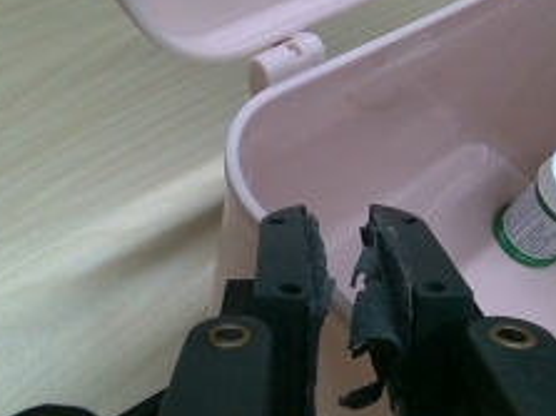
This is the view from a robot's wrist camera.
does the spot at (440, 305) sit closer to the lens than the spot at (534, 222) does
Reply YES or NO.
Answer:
YES
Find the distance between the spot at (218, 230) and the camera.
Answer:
25.7 cm, roughly.
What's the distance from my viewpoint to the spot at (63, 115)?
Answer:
About 27.5 cm from the camera.
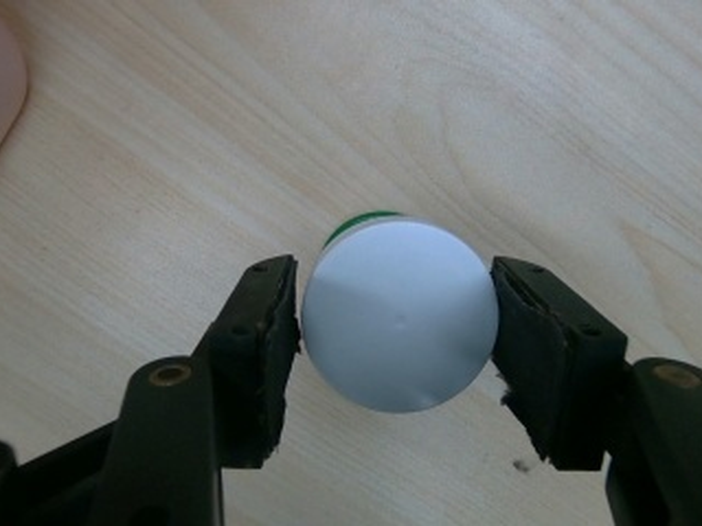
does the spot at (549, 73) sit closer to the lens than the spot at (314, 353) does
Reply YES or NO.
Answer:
NO
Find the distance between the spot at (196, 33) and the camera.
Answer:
13.9 cm, roughly.
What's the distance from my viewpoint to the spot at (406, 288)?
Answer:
About 8.8 cm from the camera.
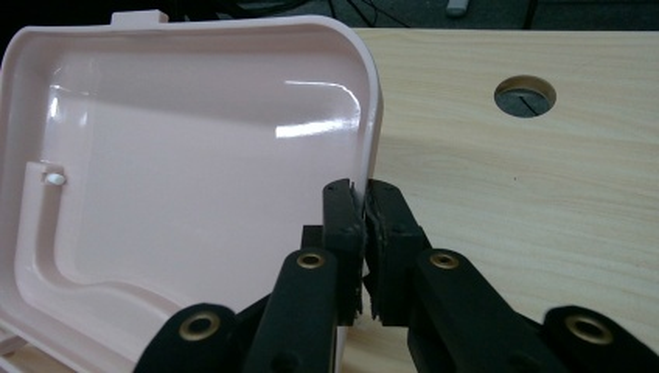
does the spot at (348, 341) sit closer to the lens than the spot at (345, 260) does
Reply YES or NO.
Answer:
NO
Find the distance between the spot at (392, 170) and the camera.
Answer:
30.1 cm, roughly.
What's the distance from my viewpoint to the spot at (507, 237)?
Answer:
About 25.0 cm from the camera.
